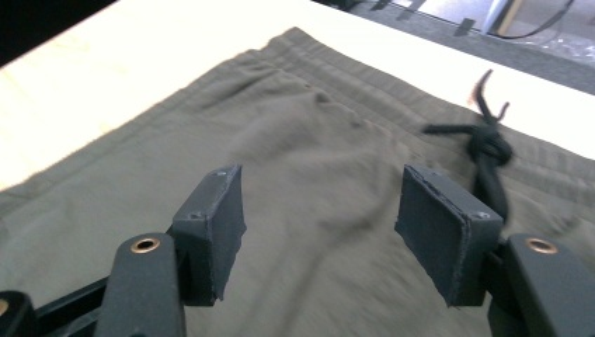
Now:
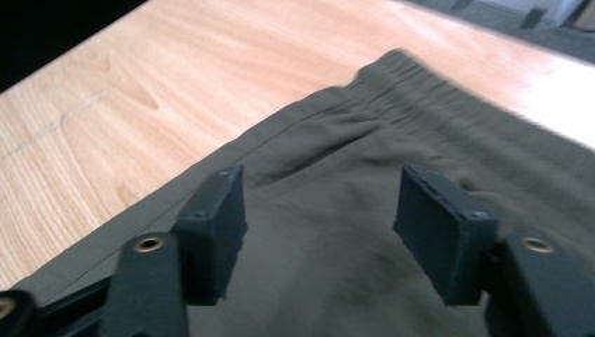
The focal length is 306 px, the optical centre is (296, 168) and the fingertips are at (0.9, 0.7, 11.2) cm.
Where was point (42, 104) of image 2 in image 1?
[33, 76]
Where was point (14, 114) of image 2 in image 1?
[11, 81]
